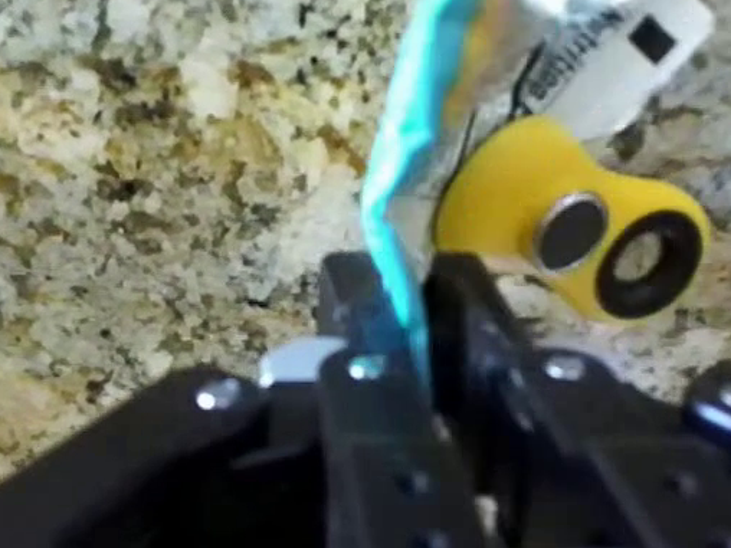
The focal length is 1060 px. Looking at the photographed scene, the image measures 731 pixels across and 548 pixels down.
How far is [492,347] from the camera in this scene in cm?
14.2

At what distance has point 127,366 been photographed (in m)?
0.298

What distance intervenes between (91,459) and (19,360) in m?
0.205

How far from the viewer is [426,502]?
0.319 ft

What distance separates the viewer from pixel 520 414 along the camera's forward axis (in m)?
0.130

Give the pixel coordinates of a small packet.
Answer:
[498, 61]

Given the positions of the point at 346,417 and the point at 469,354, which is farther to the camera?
the point at 469,354

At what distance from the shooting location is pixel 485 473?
144mm

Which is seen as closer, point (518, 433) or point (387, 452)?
point (387, 452)

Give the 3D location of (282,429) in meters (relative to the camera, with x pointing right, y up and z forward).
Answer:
(-0.010, -0.018, 0.125)

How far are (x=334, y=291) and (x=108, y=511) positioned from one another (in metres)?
0.066

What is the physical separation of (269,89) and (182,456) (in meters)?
0.153

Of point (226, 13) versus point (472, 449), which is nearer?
point (472, 449)

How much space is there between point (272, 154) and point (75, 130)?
0.049 metres

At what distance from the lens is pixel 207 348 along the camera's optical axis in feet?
0.965

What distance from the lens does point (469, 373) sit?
5.85 inches

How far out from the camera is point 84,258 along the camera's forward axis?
0.905 feet

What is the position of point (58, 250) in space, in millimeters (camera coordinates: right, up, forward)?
(-82, 6, 275)
